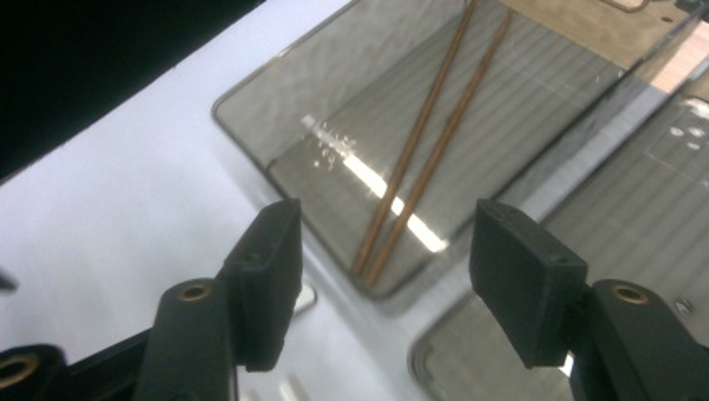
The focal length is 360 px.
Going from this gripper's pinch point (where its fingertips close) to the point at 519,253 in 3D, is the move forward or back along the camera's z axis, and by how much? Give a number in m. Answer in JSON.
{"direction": "back", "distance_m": 0.036}

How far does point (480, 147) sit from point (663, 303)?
0.668 ft

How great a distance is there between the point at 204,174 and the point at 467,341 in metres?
0.227

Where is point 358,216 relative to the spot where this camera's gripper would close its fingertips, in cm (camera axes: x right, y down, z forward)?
(-0.6, 0.4, 13.9)

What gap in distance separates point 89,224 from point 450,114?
0.981 feet

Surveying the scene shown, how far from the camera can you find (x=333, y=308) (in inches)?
9.10

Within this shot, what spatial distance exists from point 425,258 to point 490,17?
21.4cm

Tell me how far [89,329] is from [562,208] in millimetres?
332

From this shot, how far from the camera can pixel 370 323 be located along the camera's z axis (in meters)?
0.223

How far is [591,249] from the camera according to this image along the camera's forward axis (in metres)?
0.215

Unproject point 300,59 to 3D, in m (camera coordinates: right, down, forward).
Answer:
(-0.035, -0.092, 0.235)

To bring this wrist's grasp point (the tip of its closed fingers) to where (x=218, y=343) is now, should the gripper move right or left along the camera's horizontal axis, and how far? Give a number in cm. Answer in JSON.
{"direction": "left", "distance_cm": 2.9}

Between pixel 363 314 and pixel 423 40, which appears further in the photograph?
pixel 423 40

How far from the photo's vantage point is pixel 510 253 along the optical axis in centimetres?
8.0

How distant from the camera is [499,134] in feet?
0.844

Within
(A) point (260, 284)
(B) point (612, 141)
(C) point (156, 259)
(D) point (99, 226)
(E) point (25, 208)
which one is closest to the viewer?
(A) point (260, 284)

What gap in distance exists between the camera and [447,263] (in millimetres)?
227

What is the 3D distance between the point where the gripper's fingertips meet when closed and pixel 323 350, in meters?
0.141

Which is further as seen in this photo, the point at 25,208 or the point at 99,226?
the point at 25,208

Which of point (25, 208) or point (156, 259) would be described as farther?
point (25, 208)

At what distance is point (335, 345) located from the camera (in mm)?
222

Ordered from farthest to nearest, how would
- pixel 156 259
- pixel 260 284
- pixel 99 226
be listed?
pixel 99 226 > pixel 156 259 > pixel 260 284

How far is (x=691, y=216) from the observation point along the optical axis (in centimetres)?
21.2

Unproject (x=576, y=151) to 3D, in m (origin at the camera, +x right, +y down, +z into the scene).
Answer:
(0.146, -0.032, 0.237)

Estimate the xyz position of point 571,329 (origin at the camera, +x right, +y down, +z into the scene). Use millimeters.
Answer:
(42, 25, 70)

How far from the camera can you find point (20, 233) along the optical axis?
0.301 metres

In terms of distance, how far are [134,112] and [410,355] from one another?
31.7 cm
